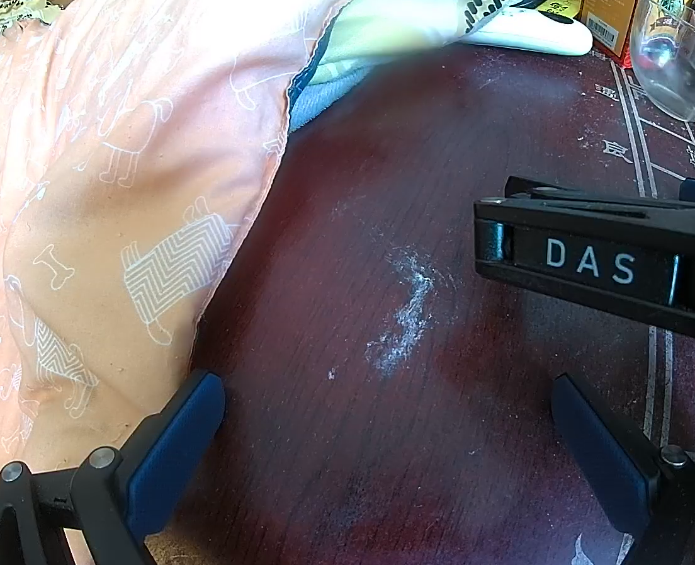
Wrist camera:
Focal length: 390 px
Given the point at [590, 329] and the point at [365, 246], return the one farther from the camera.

The point at [365, 246]

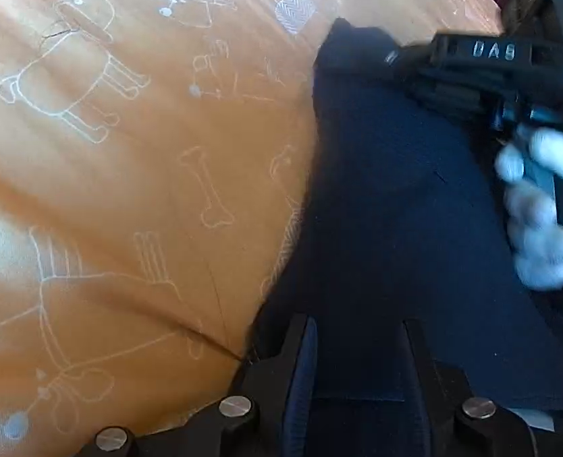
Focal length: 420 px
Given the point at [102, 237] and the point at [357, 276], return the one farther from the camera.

The point at [357, 276]

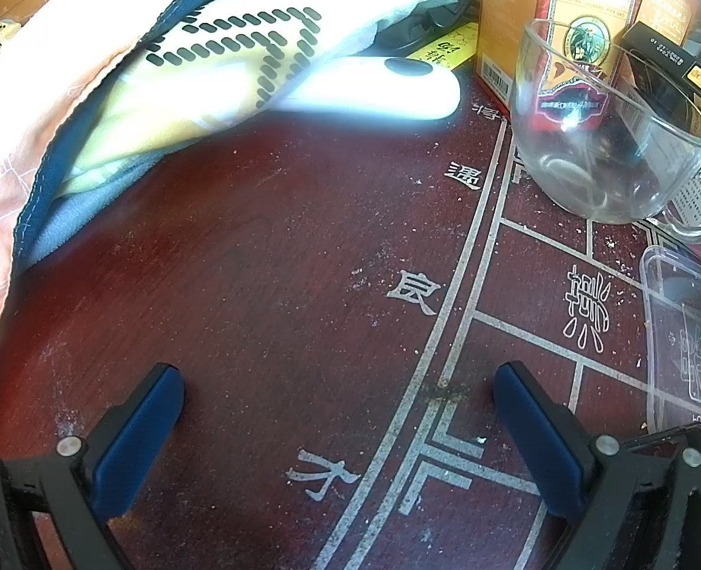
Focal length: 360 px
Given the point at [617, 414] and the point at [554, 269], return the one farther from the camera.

The point at [554, 269]

